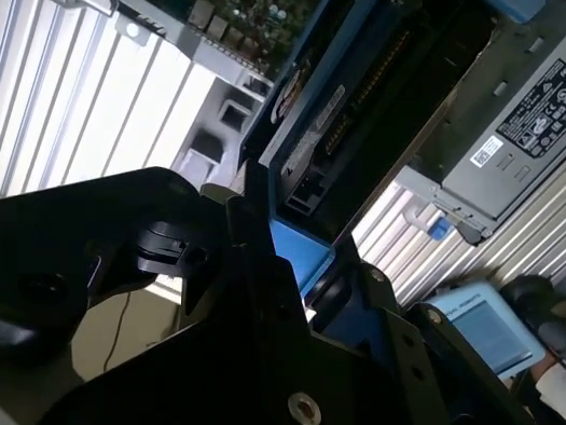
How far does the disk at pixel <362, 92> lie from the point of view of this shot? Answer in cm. 12.4
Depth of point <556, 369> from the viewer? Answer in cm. 74.8
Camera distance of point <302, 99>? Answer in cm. 14.8
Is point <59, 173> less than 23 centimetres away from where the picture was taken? No.
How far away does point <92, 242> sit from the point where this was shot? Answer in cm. 8.0
